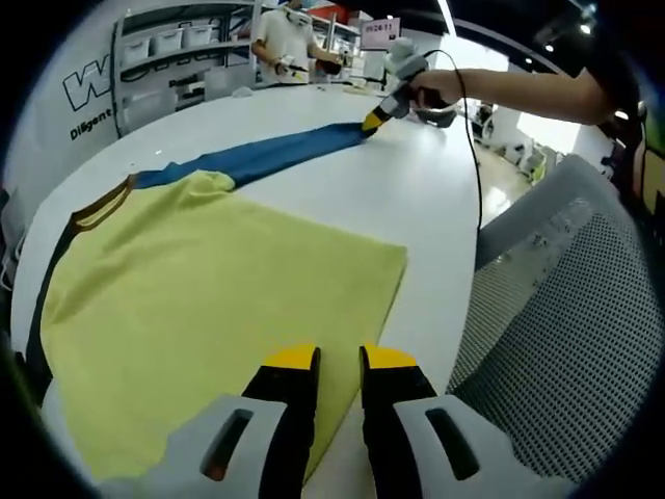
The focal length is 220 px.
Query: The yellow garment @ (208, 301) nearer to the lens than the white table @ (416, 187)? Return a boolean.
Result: true
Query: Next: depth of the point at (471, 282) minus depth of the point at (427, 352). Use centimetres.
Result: about 4.5 cm
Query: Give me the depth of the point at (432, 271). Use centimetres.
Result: about 17.6 cm
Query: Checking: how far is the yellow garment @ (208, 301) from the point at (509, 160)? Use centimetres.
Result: about 583.7 cm
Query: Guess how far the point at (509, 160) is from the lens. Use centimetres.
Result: about 369.0 cm
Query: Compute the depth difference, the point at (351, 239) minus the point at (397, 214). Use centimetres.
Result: about -3.7 cm
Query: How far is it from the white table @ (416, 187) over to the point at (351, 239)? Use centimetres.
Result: about 14.8 cm
